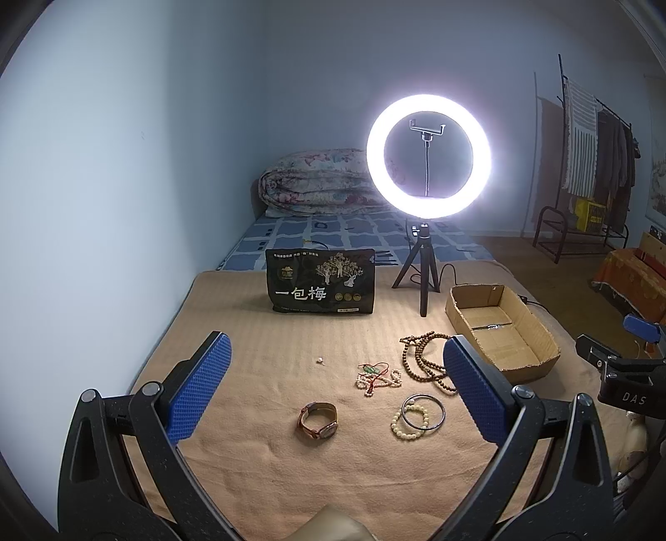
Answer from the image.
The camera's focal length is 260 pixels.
Tell me how much more distant the spot at pixel column 468, row 88 is than the spot at pixel column 475, row 275.
Approx. 0.657m

depth of the spot at pixel column 462, row 246
Approx. 0.927m

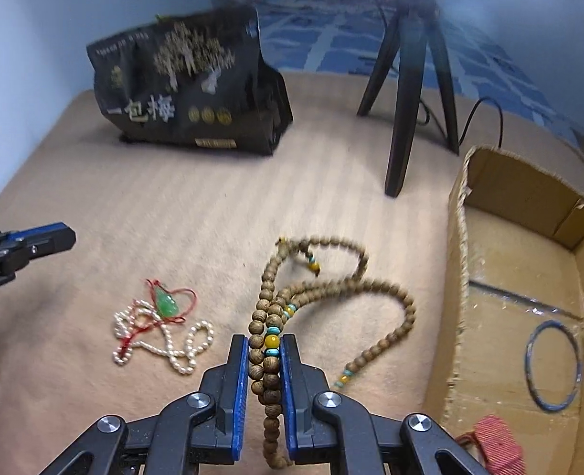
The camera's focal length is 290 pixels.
depth of the spot at pixel column 187, row 101
Approx. 0.259m

